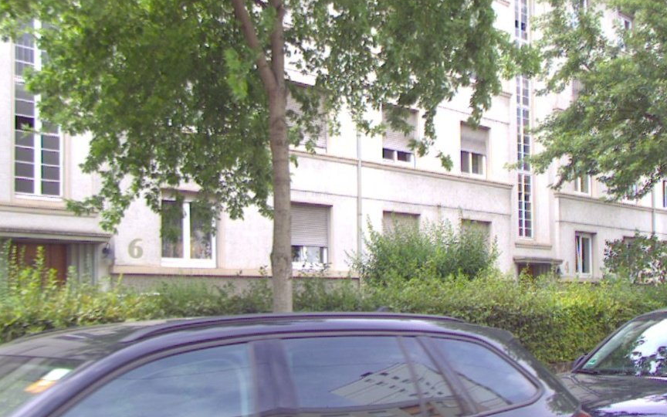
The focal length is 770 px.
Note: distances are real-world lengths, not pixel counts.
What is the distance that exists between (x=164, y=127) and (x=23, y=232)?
5590 mm

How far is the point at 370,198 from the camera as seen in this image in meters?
21.4

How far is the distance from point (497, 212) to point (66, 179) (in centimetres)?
1451

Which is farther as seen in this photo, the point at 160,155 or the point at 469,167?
the point at 469,167

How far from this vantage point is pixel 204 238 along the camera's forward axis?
1927 cm

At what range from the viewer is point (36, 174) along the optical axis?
15522mm

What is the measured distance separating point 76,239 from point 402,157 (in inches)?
410

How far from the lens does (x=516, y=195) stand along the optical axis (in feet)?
86.5

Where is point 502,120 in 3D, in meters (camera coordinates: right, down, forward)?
(5.58, -2.76, 25.94)

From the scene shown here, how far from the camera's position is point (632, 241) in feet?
89.3

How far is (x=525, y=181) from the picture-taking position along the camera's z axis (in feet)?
90.1

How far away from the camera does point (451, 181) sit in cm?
2386

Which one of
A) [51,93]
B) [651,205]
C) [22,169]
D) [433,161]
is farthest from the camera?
[651,205]

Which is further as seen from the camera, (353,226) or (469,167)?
(469,167)

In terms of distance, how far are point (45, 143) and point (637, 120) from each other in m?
11.8

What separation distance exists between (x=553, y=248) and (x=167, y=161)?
19914 mm

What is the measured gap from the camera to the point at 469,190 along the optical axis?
24.4m

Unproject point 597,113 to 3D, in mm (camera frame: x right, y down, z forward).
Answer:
(5731, -1937, 17112)

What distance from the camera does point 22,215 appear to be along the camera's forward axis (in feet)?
48.8

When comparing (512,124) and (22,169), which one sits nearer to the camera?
(22,169)

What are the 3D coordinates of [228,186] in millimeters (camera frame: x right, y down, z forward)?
(-1633, -314, 11934)

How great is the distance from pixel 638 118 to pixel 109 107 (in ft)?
33.3

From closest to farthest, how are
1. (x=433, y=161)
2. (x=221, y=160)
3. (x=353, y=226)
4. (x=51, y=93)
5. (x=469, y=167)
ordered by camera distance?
(x=51, y=93) < (x=221, y=160) < (x=353, y=226) < (x=433, y=161) < (x=469, y=167)
